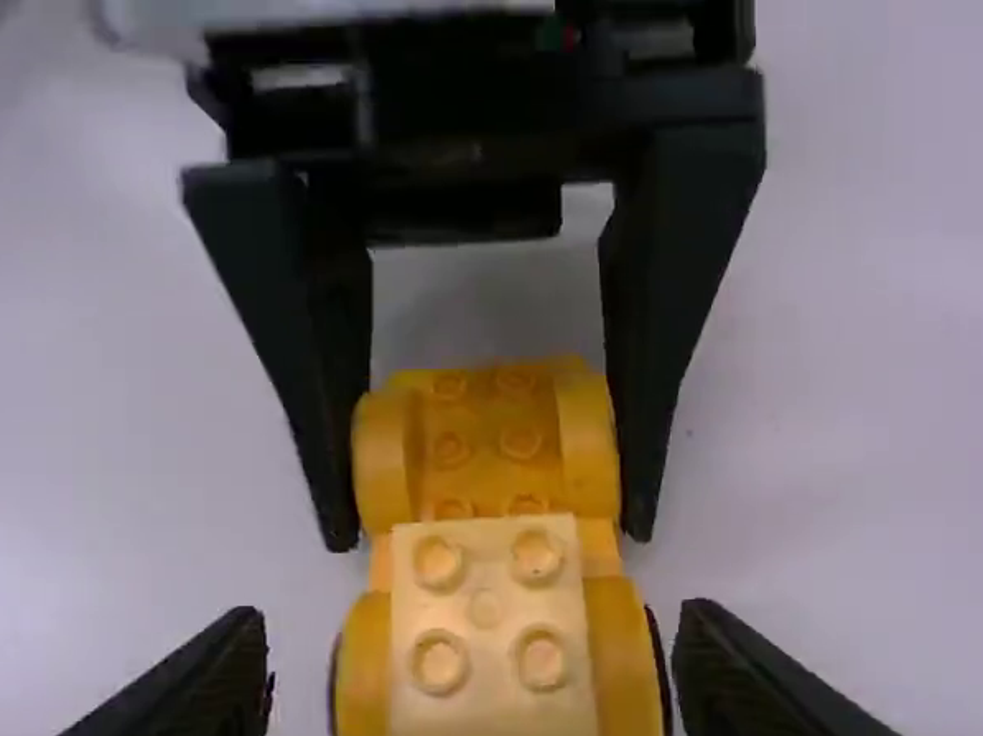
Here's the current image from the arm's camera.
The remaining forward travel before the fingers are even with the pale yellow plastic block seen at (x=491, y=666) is 0.6 centimeters.
